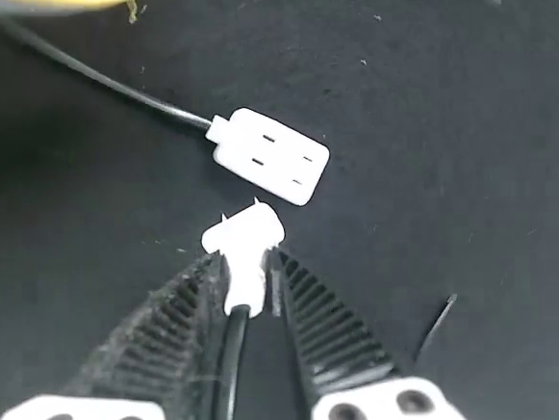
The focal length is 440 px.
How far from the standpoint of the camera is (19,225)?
0.18m

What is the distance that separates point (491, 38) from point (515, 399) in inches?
9.84

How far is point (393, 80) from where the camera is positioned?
244mm

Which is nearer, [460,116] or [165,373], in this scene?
[165,373]

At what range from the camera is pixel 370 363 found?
8.7cm

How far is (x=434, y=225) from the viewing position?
0.27 metres

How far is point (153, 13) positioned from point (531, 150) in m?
0.25

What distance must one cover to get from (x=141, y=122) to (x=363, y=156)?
0.389 feet

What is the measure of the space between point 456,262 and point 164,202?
0.613 ft

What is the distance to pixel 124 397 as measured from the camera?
0.08 meters

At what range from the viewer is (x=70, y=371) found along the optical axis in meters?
0.20

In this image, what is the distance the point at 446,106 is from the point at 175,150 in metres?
0.16

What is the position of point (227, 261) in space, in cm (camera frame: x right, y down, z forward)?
(-1.6, 1.5, 13.0)

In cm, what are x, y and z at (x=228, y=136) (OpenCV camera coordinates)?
(-2.3, -3.3, 19.4)

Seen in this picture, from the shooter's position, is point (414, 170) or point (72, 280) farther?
point (414, 170)

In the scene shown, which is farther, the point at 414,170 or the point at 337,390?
the point at 414,170

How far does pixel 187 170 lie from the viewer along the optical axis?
20.8 cm

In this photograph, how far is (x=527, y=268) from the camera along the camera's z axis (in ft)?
1.00

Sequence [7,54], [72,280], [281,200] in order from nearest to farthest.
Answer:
[7,54] → [72,280] → [281,200]

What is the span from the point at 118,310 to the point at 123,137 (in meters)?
0.08

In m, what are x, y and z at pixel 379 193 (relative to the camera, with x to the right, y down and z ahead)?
(0.057, -0.010, 0.251)

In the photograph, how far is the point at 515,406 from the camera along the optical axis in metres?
0.32

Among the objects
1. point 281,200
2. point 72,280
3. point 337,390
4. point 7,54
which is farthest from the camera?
point 281,200
